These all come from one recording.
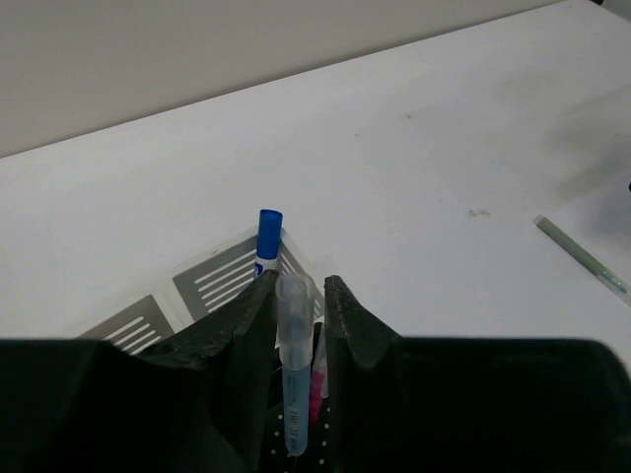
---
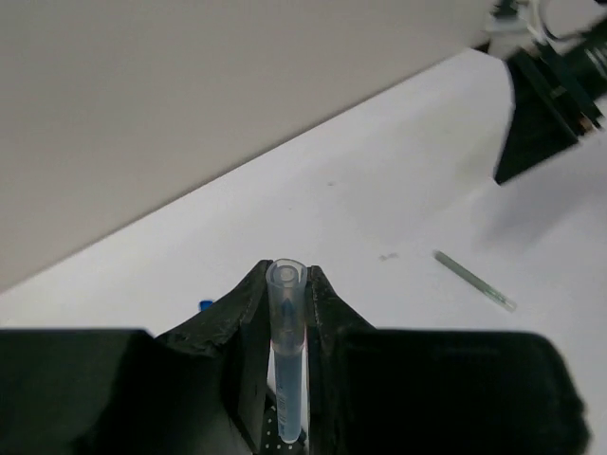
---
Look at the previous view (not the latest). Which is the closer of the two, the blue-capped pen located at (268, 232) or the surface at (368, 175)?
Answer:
blue-capped pen located at (268, 232)
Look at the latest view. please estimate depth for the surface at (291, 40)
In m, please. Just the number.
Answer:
0.572
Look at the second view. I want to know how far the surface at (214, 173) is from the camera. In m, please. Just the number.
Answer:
0.647
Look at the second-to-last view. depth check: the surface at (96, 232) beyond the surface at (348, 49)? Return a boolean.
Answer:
False
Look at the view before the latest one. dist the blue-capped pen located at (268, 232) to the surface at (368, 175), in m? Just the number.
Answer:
0.222
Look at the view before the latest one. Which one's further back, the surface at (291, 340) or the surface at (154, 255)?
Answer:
surface at (154, 255)
